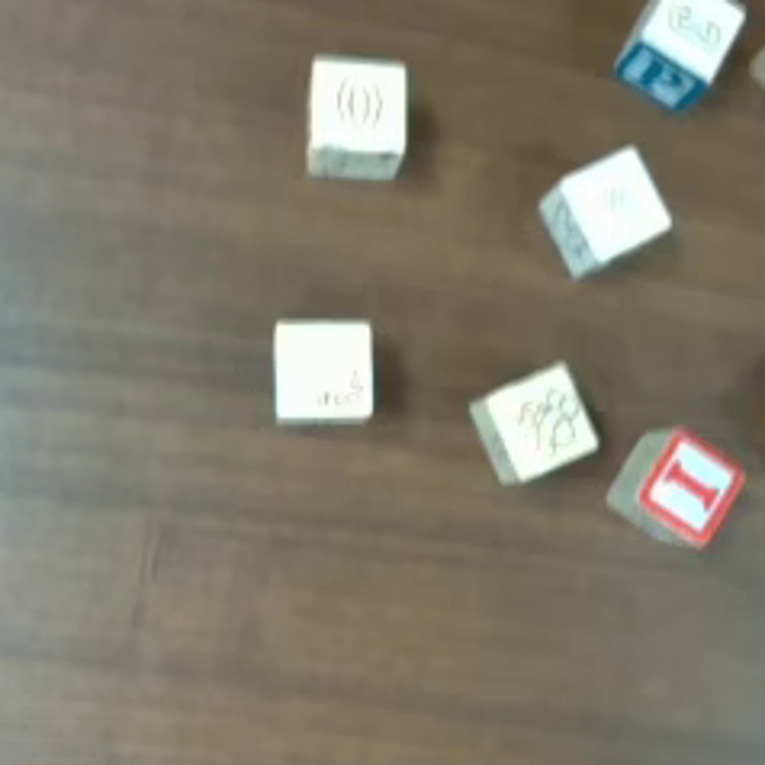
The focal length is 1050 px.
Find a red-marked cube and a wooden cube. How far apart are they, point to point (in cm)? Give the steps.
Red-marked cube: pixel (679, 483), depth ≈ 35.1 cm
Wooden cube: pixel (528, 419), depth ≈ 34.3 cm
Difference in the image plane ≈ 5.6 cm
Depth difference = 35.1 − 34.3 = 0.8 cm
Distance = √(difference in the image plane² + depth difference²) = √(5.6² + 0.8²) = 5.7 cm
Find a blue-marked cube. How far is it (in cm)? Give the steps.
Pixel: (673, 59)
Opposite edges: (640, 17), (721, 64)
Apparent size = √((721 − 640)² + (64 − 17)²) = 94 px
Real size ≈ 3.3 cm
Depth = focal length × real size ÷ apparent size = 1050 × 3.3 ÷ 94 = 36.9 cm
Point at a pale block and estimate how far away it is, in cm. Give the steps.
Pixel: (358, 85)
Opposite edges: (358, 59), (358, 178)
Apparent size = 178 − 59 = 119 px
Real size ≈ 3.8 cm
Depth = focal length × real size ÷ apparent size = 1050 × 3.8 ÷ 119 = 33.5 cm
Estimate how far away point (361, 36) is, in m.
0.373
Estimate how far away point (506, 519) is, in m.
0.370
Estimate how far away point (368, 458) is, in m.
0.363
